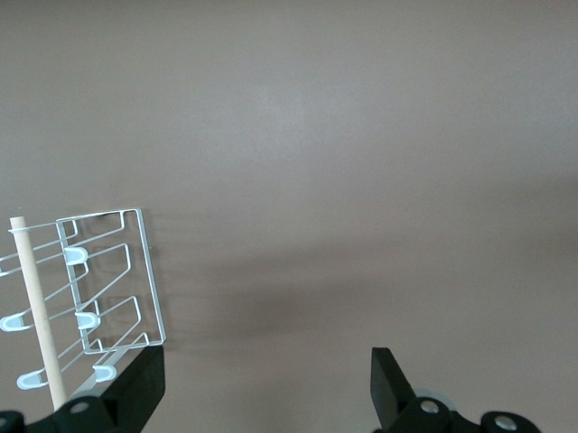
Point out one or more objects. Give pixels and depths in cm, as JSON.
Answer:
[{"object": "rack", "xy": [152, 280], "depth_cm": 57.1}]

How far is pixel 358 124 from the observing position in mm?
547

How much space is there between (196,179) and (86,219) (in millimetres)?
191

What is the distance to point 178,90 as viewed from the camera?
538 millimetres

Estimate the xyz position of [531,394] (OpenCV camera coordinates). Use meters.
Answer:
(0.418, 0.304, 0.605)

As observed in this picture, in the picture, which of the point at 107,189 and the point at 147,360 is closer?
the point at 147,360

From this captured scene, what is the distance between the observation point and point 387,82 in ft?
1.77

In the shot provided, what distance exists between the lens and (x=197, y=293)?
0.58 metres

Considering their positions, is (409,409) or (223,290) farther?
(223,290)

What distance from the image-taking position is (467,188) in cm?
56.1

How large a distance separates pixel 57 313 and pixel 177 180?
300mm

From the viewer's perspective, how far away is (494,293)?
0.58 m

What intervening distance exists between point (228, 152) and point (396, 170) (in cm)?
26.6

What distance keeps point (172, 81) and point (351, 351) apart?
1.723 feet

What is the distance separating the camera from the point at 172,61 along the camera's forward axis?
1.747 feet

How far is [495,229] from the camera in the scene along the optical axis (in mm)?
569

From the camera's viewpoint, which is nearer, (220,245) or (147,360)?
(147,360)

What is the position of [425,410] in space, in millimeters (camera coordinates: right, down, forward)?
(39, 56, 101)
